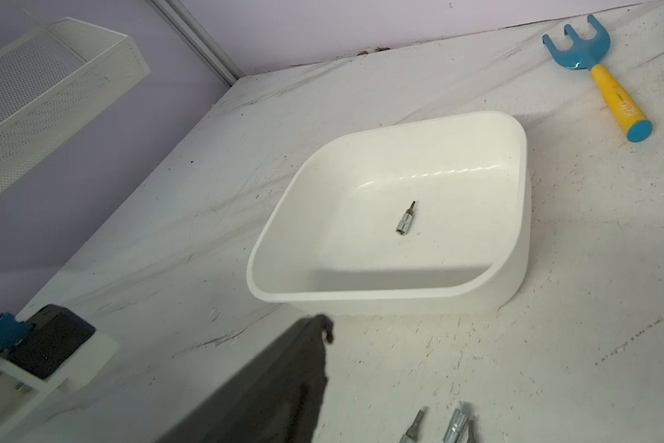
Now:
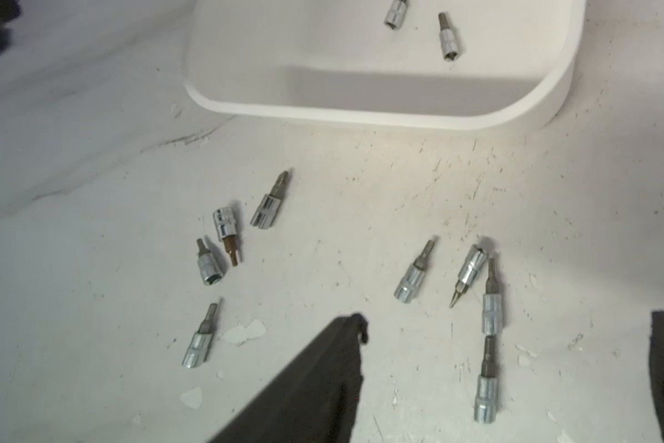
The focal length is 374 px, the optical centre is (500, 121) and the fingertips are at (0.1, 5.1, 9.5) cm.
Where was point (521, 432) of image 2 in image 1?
out of view
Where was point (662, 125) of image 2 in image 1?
[594, 292]
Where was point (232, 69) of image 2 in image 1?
[279, 270]
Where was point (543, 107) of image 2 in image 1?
[500, 278]
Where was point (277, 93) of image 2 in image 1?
[306, 290]
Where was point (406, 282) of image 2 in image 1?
out of view
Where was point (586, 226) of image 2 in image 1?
[546, 382]
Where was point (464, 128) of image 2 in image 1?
[445, 295]
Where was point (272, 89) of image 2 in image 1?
[305, 285]
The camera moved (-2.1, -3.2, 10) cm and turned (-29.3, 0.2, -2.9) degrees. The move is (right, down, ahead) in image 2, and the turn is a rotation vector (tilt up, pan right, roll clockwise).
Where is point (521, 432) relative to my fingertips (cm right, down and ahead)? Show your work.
Same point in image 1: out of view, so can't triangulate
Depth by eye ≈ 18.3 cm
Right of the camera ≈ 1.1 cm
Down from the camera ≈ 14.2 cm
From the fingertips = (right, down, depth) - fingertips = (1.1, 14.2, 18.3) - (0.1, 5.1, 9.5) = (1.0, 9.1, 8.8) cm
Between the fingers? no
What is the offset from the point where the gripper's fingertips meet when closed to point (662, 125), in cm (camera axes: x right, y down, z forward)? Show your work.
Same point in image 1: (594, 292)
Lens distortion: small
Without the rotation = (594, 292) rotated by (29.3, -0.2, 2.9) degrees = (581, 94)
Parallax in x = 581 - 662 = -81 px
Pixels from centre = 581 - 500 = 81 px
Depth = (focal length * move right - pixels from centre * move ahead) / parallax = (374 * (-2.1) - 81 * 10) / (-81) = (-785.4 - 810) / (-81) = -1595.4 / (-81) = 19.7 cm
Right of the camera = (x - centre x) * depth / focal length = (662 - 500) * 19.7 / 374 = 8.5 cm
Down from the camera = (y - centre y) * depth / focal length = (125 - 121) * 19.7 / 374 = 0.2 cm
From the fingertips = (right, down, depth) - fingertips = (8.5, 0.2, 19.7) - (0.1, 5.1, 9.5) = (8.4, -4.9, 10.2) cm
Between the fingers? no
